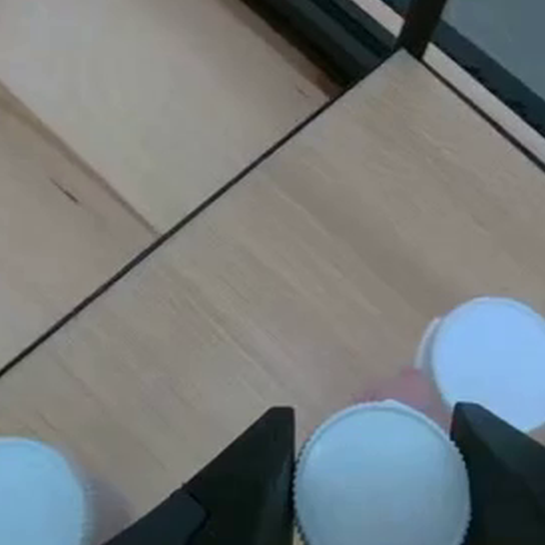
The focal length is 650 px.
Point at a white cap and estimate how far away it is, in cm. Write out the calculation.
Pixel: (380, 480)
Edge pixels: (297, 502), (468, 488)
Apparent size = sqrt((468 - 297)^2 + (502 - 488)^2) = 172 px
Physical size ≈ 2.4 cm
Depth = focal length * physical size / apparent size = 650 * 2.4 / 172 = 9.1 cm
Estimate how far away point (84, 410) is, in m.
0.167
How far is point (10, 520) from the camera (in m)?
0.101
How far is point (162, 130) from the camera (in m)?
0.244
